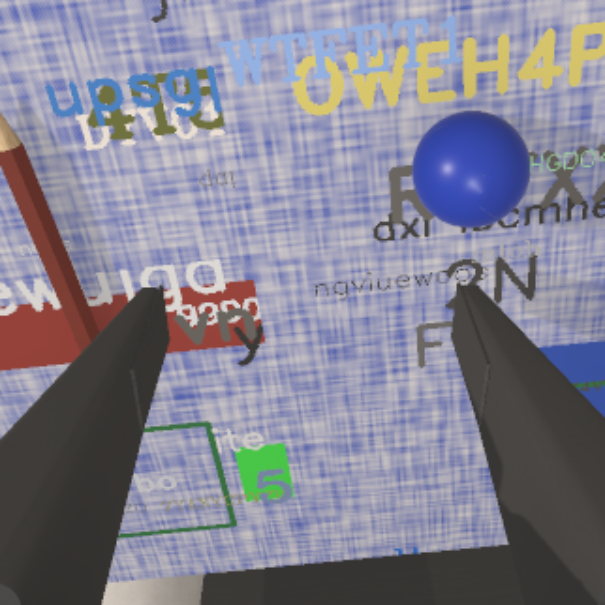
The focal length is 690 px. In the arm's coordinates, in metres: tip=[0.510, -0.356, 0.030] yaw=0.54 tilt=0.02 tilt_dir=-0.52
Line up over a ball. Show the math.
Ball: pixel (470, 170)
Spot straight below the gripper: (307, 195)
Offset right in the image ≈ 0.043 m
Offset up in the image ≈ 0.022 m
Image right, in the arm's axes = (cos(yaw), sin(yaw)) = (cos(0.54), sin(0.54)) = (0.858, 0.514)
Image up, in the arm's axes = (-sin(yaw), cos(yaw)) = (-0.514, 0.858)
Move = offset right × image right + offset up × image up = 0.043 × (0.858, 0.514) + 0.022 × (-0.514, 0.858) = (0.026, 0.041) m
Goal = tip + move = (0.510, -0.356) + (0.026, 0.041) = (0.536, -0.315) m
Length of the move = √(0.026² + 0.041²) = 0.049 m
Lined up already (within 0.02 m)? 0.049 ≥ 0.02, so no
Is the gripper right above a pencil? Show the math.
Pencil: pixel (42, 226)
Spot straight below the gripper: (307, 195)
Offset right in the image ≈ -0.082 m
Offset up in the image ≈ -0.005 m
Image right, in the arm's axes = (cos(yaw), sin(yaw)) = (cos(0.54), sin(0.54)) = (0.858, 0.514)
Image up, in the arm's axes = (-sin(yaw), cos(yaw)) = (-0.514, 0.858)
Move = offset right × image right + offset up × image up = -0.082 × (0.858, 0.514) + (-0.005) × (-0.514, 0.858) = (-0.068, -0.046) m
Goal = tip + move = (0.510, -0.356) + (-0.068, -0.046) = (0.442, -0.402) m
Length of the move = √((-0.068)² + (-0.046)²) = 0.082 m
Lined up (within 0.02 m)? 0.082 ≥ 0.02, so no
